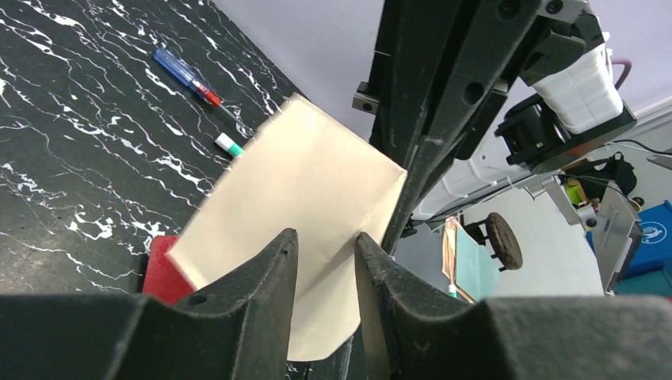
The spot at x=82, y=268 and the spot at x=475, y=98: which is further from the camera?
The spot at x=82, y=268
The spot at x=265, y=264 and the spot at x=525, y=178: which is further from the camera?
The spot at x=525, y=178
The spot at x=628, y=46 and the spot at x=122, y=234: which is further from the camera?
The spot at x=628, y=46
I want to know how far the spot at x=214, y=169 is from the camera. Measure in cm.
52 cm
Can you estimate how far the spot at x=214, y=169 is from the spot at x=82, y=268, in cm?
22 cm
